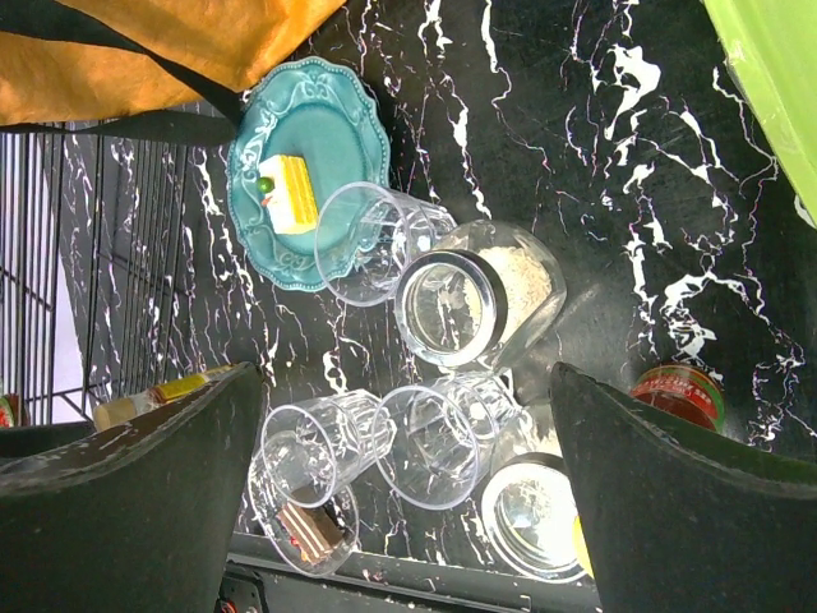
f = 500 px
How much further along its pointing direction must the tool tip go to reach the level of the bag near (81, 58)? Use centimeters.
Approximately 31.5 centimeters
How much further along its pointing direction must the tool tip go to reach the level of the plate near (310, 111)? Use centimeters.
Approximately 35.1 centimeters
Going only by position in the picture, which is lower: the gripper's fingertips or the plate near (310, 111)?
The gripper's fingertips
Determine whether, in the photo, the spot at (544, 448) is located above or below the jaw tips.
Below
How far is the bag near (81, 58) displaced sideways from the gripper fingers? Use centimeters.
Left: 25.4 centimeters
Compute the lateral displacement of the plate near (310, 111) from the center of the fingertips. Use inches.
Left: 3.6 inches
